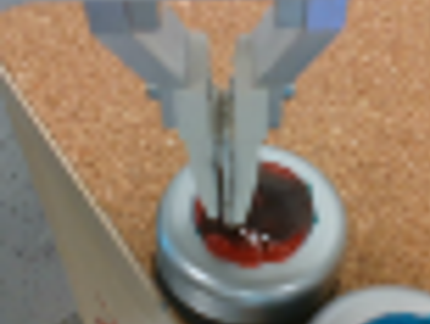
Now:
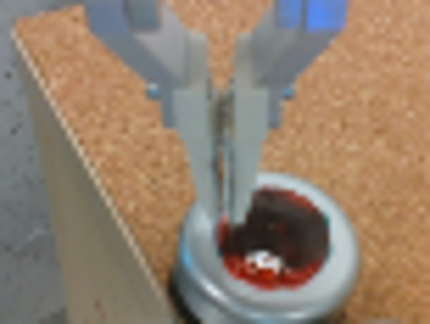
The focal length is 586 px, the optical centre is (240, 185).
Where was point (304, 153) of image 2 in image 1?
[286, 123]
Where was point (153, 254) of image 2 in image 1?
[136, 242]
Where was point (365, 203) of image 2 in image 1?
[354, 167]
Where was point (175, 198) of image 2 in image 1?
[157, 183]
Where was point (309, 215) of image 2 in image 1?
[292, 186]
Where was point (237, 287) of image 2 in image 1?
[221, 268]
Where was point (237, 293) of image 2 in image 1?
[222, 273]
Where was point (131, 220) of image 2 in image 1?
[112, 211]
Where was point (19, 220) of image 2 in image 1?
[28, 225]
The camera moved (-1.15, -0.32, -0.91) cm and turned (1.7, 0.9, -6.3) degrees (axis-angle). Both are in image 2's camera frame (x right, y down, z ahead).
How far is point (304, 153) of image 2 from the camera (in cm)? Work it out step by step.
Match in image 1: (286, 123)
Lens distortion: small
Without the rotation = (286, 123) rotated by (-1.7, -0.9, 6.3) degrees = (282, 145)
Shift in x = 282 − 304 = -22 px
Pixels from centre = 282 − 240 = 42 px
Depth = (focal length × move right − pixels from centre × move ahead) ÷ shift = (586 × (-1.15) − 42 × (-0.91)) ÷ (-22) = (-673.9 − (-38.22)) ÷ (-22) = -635.68 ÷ (-22) = 28.9 cm
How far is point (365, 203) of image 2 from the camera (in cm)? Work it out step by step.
Match in image 1: (354, 167)
Lens distortion: small
Without the rotation = (354, 167) rotated by (-1.7, -0.9, 6.3) degrees = (345, 196)
Shift in x = 345 − 365 = -20 px
Pixels from centre = 345 − 240 = 105 px
Depth = (focal length × move right − pixels from centre × move ahead) ÷ shift = (586 × (-1.15) − 105 × (-0.91)) ÷ (-20) = (-673.9 − (-95.55)) ÷ (-20) = -578.35 ÷ (-20) = 28.9 cm
